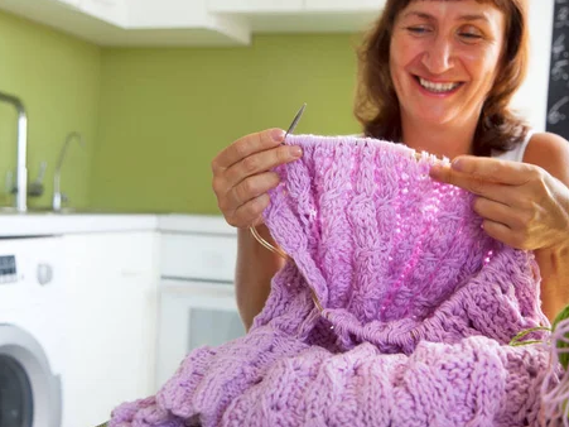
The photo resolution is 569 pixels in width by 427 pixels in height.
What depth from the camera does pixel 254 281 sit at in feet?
3.35

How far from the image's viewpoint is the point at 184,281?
7.88 ft

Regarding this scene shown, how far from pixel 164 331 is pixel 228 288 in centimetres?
28

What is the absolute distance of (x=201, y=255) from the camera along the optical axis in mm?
2380

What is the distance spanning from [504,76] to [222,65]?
74.0 inches

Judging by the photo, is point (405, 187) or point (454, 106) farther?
point (454, 106)

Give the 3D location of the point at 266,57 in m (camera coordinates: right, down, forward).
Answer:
(-0.07, -0.61, 2.90)

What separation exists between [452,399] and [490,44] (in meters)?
0.69

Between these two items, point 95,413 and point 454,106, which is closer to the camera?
point 454,106

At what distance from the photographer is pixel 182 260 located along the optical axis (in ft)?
7.90

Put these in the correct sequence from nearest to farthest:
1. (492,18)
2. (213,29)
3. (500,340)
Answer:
1. (500,340)
2. (492,18)
3. (213,29)

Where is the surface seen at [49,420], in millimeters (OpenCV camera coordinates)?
(-618, 544, 1931)

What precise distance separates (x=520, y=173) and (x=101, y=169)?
256cm

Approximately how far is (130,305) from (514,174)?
5.80 feet

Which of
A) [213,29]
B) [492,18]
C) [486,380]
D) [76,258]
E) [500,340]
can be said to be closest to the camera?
[486,380]

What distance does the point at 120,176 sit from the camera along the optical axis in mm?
3070

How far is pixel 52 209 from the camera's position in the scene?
2704 mm

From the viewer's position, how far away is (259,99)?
9.57ft

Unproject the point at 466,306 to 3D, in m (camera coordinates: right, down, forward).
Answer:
(0.17, 0.09, 0.69)

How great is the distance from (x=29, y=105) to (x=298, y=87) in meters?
0.99

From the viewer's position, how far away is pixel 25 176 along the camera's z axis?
2.48m

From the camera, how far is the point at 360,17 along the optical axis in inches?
100

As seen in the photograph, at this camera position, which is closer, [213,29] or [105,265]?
[105,265]
